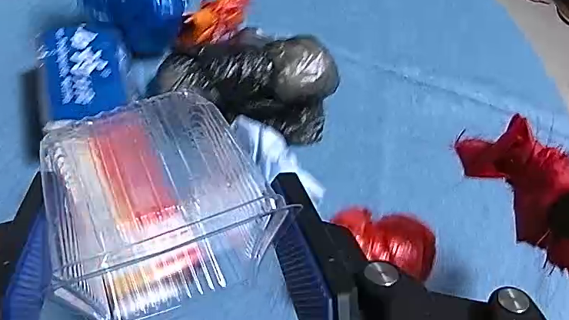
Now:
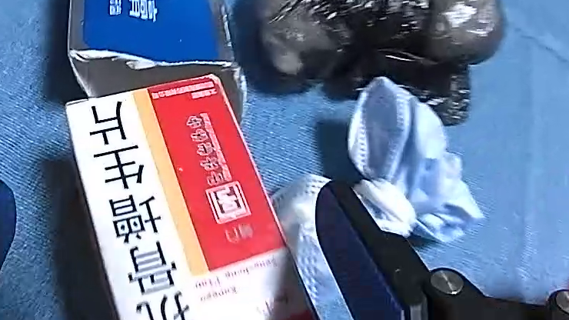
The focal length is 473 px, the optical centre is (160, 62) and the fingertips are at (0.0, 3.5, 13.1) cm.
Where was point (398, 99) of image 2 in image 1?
[251, 133]
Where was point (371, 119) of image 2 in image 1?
[233, 148]
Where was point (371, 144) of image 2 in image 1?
[233, 164]
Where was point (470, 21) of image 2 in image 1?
[302, 73]
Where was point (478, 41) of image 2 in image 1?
[309, 86]
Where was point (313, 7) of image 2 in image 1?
[193, 80]
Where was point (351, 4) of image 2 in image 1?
[217, 75]
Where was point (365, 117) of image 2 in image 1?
[230, 147]
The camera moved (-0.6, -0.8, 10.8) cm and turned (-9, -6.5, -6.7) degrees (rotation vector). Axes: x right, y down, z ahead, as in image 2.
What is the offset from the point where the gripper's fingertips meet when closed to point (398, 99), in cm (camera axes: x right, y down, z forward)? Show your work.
In image 1: (251, 133)
Lens distortion: too large to triangulate
Depth by eye ≈ 15.5 cm
Right of the camera ≈ 8.6 cm
Down from the camera ≈ 1.3 cm
Offset = (right, down, depth) - fingertips = (8.6, 1.3, 15.5) - (0.0, 3.5, 13.1) = (8.6, -2.2, 2.4) cm
Between the fingers? no
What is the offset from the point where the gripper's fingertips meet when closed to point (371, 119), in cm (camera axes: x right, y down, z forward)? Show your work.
In image 1: (233, 148)
Lens distortion: too large to triangulate
Depth by eye ≈ 16.4 cm
Right of the camera ≈ 7.9 cm
Down from the camera ≈ 2.1 cm
Offset = (right, down, depth) - fingertips = (7.9, 2.1, 16.4) - (0.0, 3.5, 13.1) = (7.9, -1.4, 3.3) cm
Between the fingers? no
